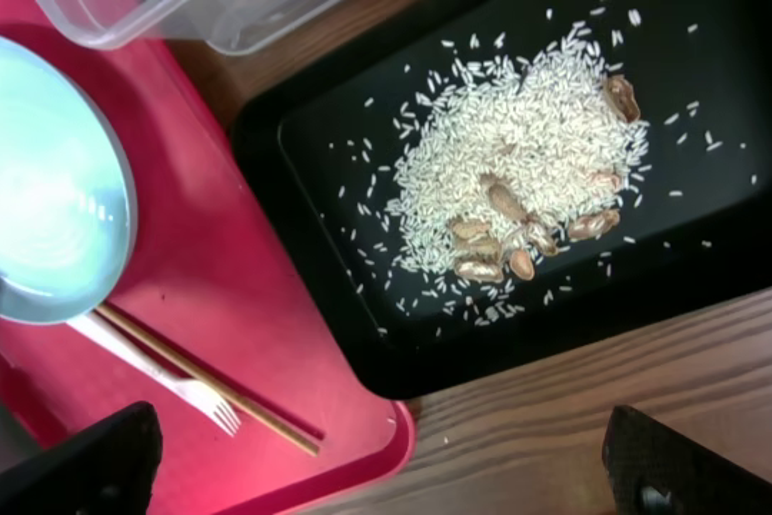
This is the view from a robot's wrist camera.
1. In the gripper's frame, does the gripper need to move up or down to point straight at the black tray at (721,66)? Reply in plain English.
For pointing at the black tray at (721,66), the required vertical shift in the end effector's frame is up.
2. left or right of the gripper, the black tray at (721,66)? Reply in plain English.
From the hand's current position, the black tray is to the right.
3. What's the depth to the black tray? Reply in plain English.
The distance from the camera to the black tray is 22.1 centimeters.
